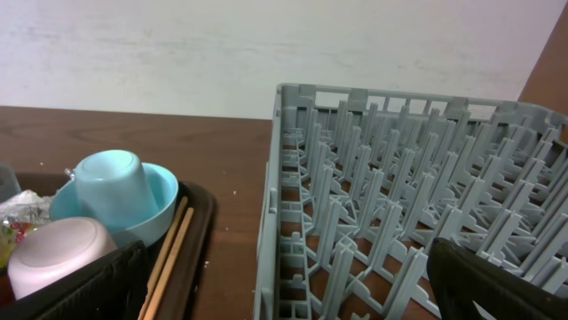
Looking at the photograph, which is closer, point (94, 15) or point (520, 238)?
point (520, 238)

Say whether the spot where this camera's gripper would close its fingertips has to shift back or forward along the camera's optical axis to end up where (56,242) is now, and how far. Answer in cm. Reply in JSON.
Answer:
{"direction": "forward", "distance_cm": 10.0}

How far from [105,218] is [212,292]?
0.12 m

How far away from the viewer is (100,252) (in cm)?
19.5

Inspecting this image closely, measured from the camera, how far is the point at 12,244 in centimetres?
27.5

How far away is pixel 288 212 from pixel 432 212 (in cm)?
18.6

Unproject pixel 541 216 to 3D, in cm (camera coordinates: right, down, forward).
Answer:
(34.3, 7.6, 37.6)

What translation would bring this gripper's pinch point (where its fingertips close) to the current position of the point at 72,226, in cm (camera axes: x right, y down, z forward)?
(-15.1, 1.4, 11.2)

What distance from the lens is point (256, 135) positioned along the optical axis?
0.55 meters

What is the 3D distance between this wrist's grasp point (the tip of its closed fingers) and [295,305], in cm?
17.0

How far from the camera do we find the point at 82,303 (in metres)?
0.07

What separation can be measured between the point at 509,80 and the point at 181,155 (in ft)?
2.20

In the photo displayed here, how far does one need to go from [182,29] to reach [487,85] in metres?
0.62

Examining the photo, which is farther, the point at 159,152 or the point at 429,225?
the point at 159,152

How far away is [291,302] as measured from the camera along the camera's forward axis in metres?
0.24

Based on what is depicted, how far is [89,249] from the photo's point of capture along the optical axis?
0.19 meters

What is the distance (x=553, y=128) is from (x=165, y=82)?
659mm

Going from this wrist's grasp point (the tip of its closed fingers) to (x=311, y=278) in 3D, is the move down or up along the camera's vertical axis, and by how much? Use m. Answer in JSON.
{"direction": "down", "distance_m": 0.079}

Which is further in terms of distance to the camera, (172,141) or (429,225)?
(172,141)

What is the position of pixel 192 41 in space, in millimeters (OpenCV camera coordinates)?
(-166, -218, 534)

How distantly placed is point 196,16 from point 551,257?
0.58m

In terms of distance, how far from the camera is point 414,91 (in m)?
0.60

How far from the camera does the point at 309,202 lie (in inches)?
14.51

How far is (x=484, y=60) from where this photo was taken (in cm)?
57.2

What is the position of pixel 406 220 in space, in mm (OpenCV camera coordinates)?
(143, 71, 328)

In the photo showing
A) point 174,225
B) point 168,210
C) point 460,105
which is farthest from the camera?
point 460,105

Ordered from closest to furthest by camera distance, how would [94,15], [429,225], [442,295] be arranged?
[442,295]
[429,225]
[94,15]
